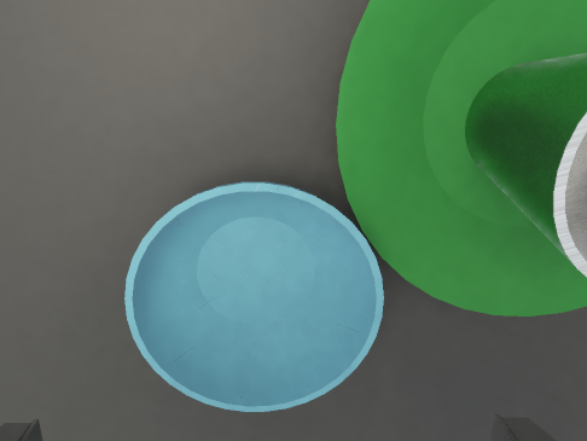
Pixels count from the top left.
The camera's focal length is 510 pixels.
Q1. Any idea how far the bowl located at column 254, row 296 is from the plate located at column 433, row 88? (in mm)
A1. Close to 120mm.

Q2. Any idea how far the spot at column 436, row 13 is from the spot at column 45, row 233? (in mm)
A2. Close to 188mm.

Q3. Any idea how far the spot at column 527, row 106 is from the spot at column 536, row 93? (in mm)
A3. Close to 5mm.

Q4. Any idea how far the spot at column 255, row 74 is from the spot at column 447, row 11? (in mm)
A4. Close to 77mm.

